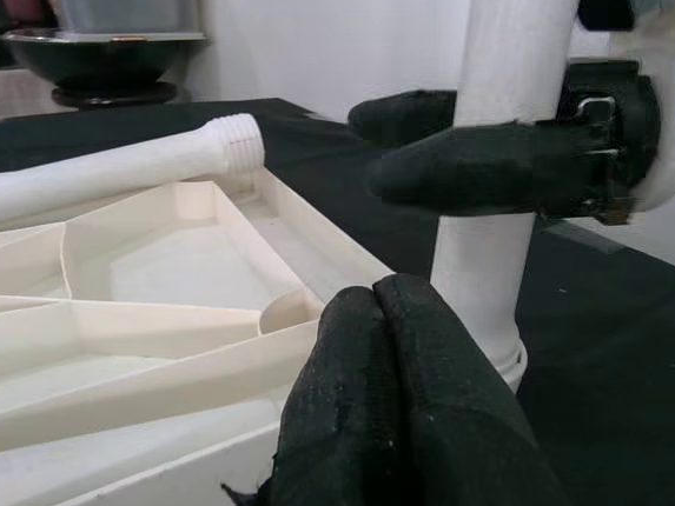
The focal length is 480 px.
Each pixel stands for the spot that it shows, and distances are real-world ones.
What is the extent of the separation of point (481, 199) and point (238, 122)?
0.876ft

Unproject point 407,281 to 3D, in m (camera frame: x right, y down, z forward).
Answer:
(0.013, 0.005, 0.090)

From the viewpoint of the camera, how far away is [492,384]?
6.3 cm

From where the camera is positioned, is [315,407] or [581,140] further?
[581,140]

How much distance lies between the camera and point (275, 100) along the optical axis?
852 mm

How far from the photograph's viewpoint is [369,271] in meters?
0.28

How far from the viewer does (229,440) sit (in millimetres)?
161

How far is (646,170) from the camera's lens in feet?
0.53

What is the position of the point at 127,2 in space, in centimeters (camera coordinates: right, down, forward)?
(-39.7, -47.4, 89.7)

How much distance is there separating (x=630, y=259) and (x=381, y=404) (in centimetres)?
42.8

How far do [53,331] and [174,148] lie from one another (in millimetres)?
177

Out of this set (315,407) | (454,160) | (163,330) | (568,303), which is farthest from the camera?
(568,303)

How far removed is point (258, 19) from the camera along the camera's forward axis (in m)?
0.86

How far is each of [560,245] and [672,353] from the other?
153mm

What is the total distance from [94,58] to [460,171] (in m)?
0.98

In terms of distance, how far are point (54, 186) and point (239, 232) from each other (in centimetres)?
12.9

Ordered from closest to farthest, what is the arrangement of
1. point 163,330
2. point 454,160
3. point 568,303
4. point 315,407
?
point 315,407 → point 454,160 → point 163,330 → point 568,303

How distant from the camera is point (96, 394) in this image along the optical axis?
174mm

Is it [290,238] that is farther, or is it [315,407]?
[290,238]

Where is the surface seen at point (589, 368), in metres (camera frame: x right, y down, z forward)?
(0.151, 0.069, 0.279)

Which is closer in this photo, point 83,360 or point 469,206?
point 469,206

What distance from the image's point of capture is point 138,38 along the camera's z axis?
35.70 inches

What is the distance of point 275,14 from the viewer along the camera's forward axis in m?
0.83
